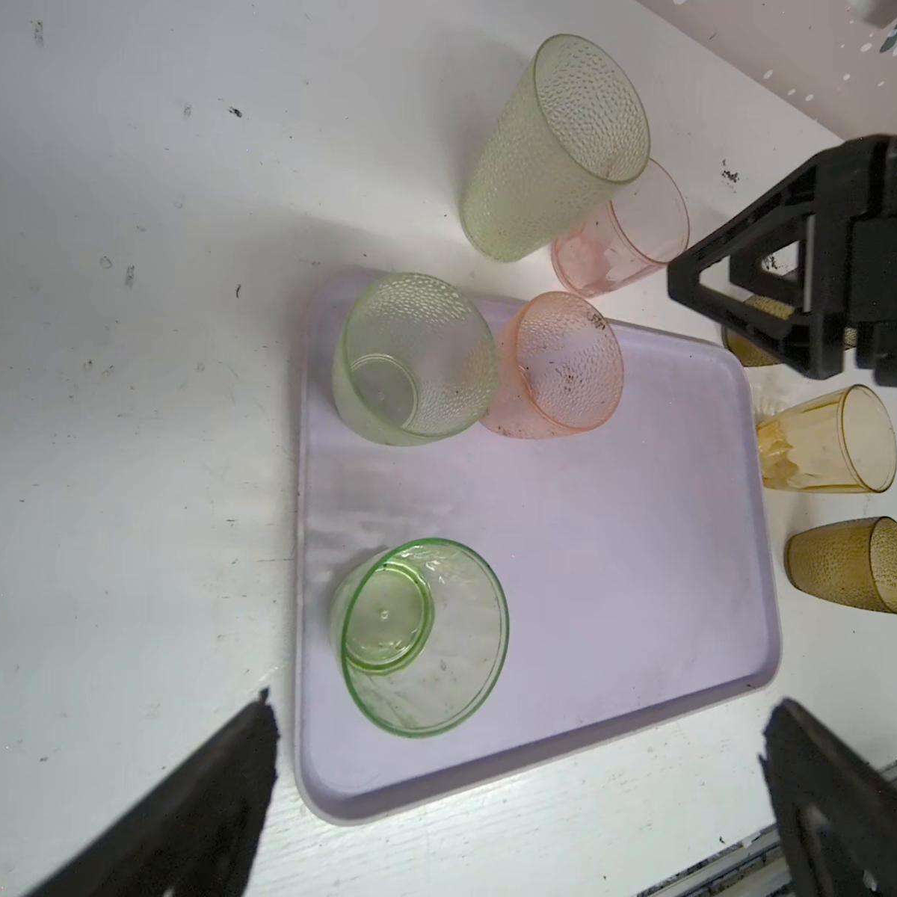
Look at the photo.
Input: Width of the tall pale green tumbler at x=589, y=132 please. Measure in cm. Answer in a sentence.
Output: The real-world width of the tall pale green tumbler at x=589, y=132 is close to 7.1 cm.
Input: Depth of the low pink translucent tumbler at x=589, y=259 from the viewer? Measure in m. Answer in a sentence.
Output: The low pink translucent tumbler at x=589, y=259 has a depth from the camera of 0.349 m.
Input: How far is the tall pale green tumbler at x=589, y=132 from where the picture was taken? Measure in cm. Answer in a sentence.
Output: The z-distance from the camera to the tall pale green tumbler at x=589, y=132 is 30.9 cm.
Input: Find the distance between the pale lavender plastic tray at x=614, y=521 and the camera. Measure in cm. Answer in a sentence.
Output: In camera coordinates, the pale lavender plastic tray at x=614, y=521 has a depth of 37.0 cm.
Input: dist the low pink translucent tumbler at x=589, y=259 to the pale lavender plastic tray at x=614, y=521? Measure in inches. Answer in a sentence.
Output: As the crow flies, the low pink translucent tumbler at x=589, y=259 to the pale lavender plastic tray at x=614, y=521 is 6.9 in.
